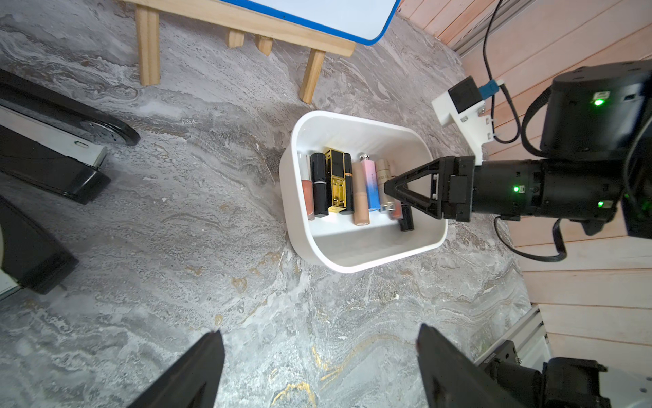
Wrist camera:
Is the gripper lined up with the white storage box at <340, 245> to within 4.1 centimeters?
Answer:
No.
How far away along the pointing direction is the white storage box at <340, 245> from the gripper fingertips?
Answer:
Approximately 18.4 centimeters.
